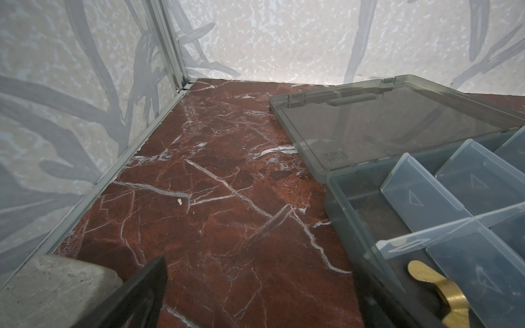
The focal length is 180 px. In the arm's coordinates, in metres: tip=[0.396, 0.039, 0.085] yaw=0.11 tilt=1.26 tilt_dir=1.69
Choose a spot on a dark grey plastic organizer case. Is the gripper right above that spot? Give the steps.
Dark grey plastic organizer case: pixel (407, 210)
Where the gripper would land: (263, 302)
Gap right in the image ~ 0.141 m
Gap up in the image ~ 0.064 m
Image right, in the arm's axes = (cos(yaw), sin(yaw)) = (cos(0.11), sin(0.11)) = (0.994, 0.110)
Image up, in the arm's axes = (-sin(yaw), cos(yaw)) = (-0.110, 0.994)
Move = gap right * image right + gap up * image up = 0.141 * (0.994, 0.110) + 0.064 * (-0.110, 0.994) = (0.133, 0.079) m
Goal = tip + move = (0.396, 0.039) + (0.133, 0.079) = (0.529, 0.118) m
Distance to move = sqrt(0.133**2 + 0.079**2) = 0.155 m
Lined up (within 0.02 m)? 0.155 >= 0.02, so no
